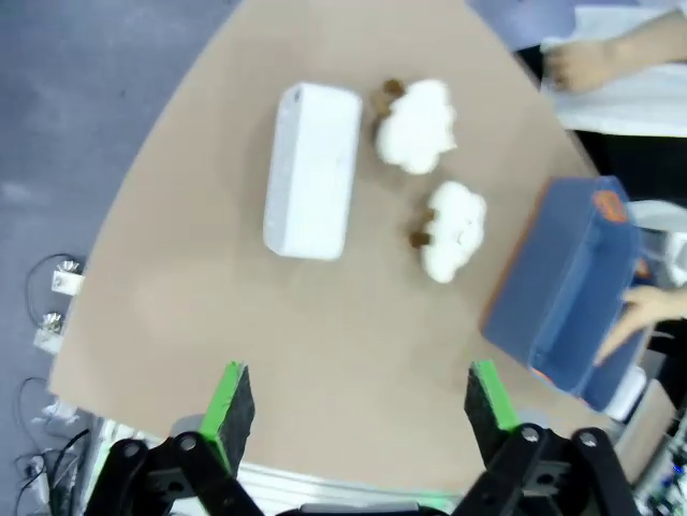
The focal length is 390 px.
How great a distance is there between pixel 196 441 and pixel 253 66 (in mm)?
309

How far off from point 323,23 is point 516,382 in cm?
56.4

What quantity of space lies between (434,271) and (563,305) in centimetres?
31.1

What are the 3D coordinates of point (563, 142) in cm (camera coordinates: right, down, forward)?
(32.6, -18.0, 49.5)

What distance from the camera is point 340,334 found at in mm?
401

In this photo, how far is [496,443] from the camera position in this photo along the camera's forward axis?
96 millimetres

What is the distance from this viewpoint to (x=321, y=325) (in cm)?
38.8

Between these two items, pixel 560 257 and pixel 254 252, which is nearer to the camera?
pixel 254 252

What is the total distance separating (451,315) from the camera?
1.516 feet

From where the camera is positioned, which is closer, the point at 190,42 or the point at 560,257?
the point at 560,257

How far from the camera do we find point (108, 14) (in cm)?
84.8

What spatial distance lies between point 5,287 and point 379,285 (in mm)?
1196

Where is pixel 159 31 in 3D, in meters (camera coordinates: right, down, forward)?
(-0.552, -0.698, 0.934)

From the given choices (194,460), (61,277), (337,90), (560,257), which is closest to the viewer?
(194,460)

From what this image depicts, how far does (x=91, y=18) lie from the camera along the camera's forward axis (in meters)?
0.828

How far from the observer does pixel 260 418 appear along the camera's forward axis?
0.382 m

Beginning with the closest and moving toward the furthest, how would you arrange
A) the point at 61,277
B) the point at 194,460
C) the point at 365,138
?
the point at 194,460, the point at 365,138, the point at 61,277

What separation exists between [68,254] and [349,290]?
1.014 meters

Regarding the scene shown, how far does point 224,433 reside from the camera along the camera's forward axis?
0.330 feet

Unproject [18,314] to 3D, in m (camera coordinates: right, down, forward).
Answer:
(-1.030, 0.160, 0.921)

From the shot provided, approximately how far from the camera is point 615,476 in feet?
0.220

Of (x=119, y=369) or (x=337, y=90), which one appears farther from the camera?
(x=119, y=369)

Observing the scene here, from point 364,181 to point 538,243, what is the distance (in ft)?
0.823
